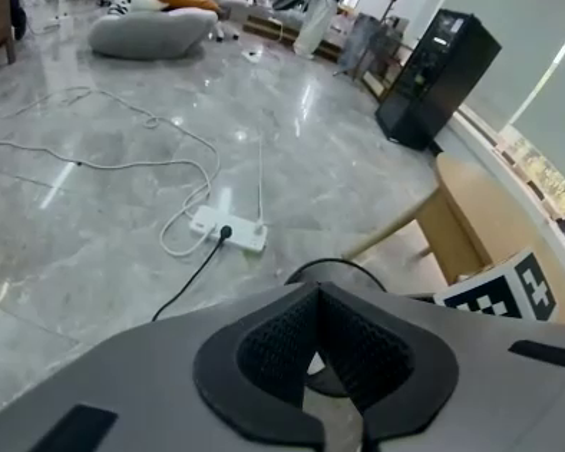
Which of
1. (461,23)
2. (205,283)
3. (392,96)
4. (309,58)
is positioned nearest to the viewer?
(205,283)

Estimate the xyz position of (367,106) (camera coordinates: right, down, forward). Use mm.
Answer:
(789, -1096, 1710)

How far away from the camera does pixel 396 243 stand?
860 millimetres

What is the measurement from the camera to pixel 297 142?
3.387ft

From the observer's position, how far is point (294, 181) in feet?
2.865

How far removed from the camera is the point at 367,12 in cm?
235.4

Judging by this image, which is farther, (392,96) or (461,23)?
(392,96)

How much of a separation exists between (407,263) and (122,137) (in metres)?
1.254

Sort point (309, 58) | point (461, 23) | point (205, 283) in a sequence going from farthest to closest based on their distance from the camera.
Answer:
point (309, 58) > point (461, 23) > point (205, 283)

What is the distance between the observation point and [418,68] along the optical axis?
1.070 meters

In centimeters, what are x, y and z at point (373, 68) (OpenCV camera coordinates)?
(110.1, -192.1, 205.4)

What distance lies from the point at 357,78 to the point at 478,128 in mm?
1579

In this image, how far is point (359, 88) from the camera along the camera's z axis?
6.561 feet

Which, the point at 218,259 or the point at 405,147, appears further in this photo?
the point at 405,147

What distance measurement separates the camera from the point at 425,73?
1.018 m

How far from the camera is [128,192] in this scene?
2.064ft

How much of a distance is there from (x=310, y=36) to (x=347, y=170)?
6.915 feet

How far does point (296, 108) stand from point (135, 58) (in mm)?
1134

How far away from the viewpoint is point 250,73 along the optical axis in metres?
1.346

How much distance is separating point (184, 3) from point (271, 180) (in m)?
1.278

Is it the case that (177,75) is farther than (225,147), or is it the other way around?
(177,75)

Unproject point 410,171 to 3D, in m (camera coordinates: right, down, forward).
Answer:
(0.849, -0.336, 1.250)

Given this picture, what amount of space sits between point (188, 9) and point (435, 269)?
1957 mm
